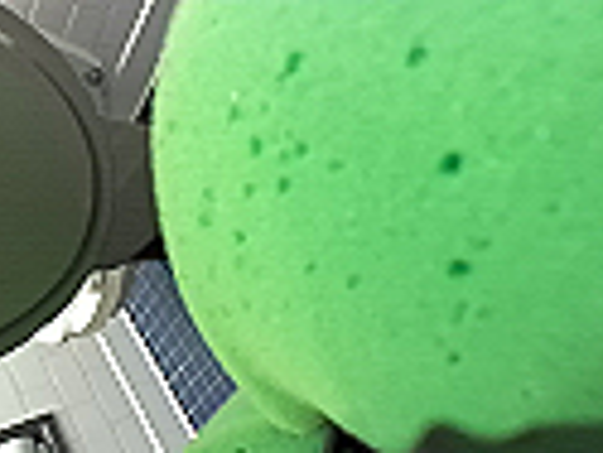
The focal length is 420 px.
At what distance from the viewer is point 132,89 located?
1281 mm

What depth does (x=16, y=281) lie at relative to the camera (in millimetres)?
149

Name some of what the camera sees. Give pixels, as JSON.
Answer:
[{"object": "bright green sponge", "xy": [455, 204]}]

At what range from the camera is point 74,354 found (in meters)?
1.125

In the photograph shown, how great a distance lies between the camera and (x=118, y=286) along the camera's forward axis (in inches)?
26.23

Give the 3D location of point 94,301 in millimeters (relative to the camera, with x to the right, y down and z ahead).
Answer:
(-331, 120, 676)

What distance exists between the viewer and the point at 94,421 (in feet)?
3.383

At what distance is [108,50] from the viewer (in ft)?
3.770

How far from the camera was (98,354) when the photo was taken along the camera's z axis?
1153 millimetres

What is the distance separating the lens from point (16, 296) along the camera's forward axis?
149mm
